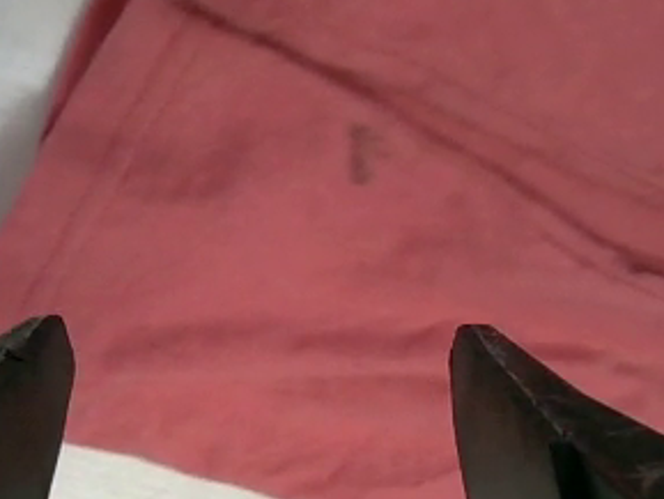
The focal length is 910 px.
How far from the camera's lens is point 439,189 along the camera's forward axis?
0.261 m

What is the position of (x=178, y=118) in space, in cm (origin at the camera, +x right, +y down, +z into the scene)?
(-3.8, -3.2, 22.0)

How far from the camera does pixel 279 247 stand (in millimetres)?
255

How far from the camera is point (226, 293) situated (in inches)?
9.85

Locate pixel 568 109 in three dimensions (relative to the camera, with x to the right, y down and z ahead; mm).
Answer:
(68, -40, 262)

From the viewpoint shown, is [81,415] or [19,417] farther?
[81,415]

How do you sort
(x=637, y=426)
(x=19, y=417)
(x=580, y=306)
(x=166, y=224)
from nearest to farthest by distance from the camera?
(x=637, y=426), (x=19, y=417), (x=166, y=224), (x=580, y=306)

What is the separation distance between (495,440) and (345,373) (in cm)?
16.7

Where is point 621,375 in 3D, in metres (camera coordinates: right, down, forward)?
(0.099, 0.043, 0.313)

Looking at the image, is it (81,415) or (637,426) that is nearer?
(637,426)

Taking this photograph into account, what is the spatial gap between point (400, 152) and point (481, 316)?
6.5 cm

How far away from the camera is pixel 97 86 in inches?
8.27

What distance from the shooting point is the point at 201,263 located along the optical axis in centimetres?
24.1

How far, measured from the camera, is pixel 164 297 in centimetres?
23.5

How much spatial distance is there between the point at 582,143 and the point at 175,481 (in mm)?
162

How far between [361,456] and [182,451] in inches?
2.42

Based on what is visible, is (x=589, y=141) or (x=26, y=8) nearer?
(x=26, y=8)

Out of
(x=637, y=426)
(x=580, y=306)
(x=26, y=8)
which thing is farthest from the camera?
(x=580, y=306)

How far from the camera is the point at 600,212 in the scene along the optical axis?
0.281m

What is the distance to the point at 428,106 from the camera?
248 millimetres

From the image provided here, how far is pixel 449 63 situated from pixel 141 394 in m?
0.123

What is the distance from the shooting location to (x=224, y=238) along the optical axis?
0.244 m
